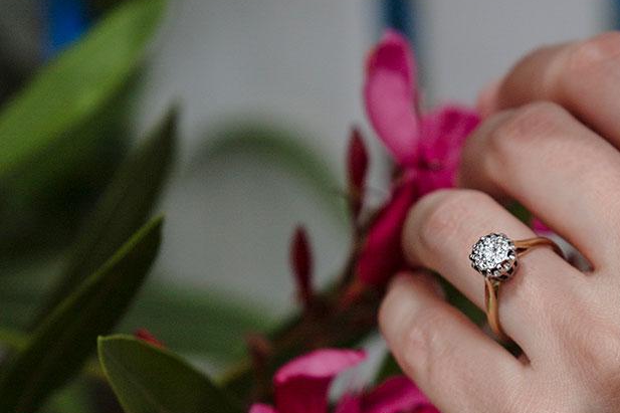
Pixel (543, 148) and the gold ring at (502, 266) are 1.2 inches apart.
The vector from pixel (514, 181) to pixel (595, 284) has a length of 1.3 inches.
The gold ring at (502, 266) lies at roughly 14.8 inches from the camera.
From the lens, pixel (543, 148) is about 15.3 inches away.
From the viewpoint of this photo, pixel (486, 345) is 14.9 inches away.
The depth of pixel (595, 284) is 14.7 inches.
